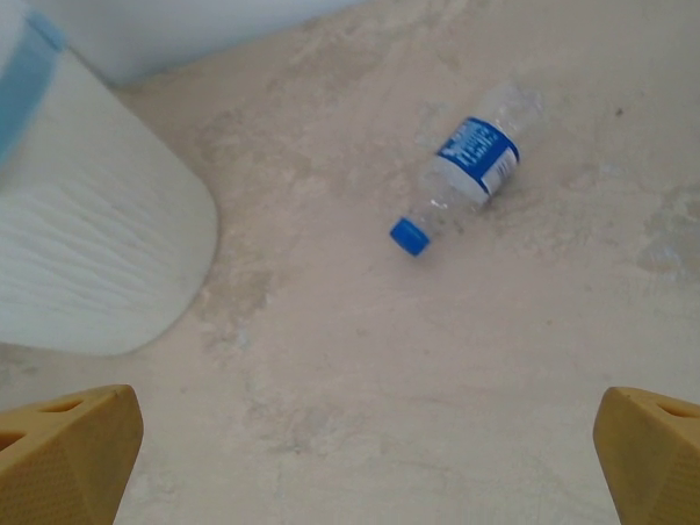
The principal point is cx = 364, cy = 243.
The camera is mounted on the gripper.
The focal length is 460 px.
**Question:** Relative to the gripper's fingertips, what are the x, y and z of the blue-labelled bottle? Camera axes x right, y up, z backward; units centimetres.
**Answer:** [8.7, 10.1, -24.9]

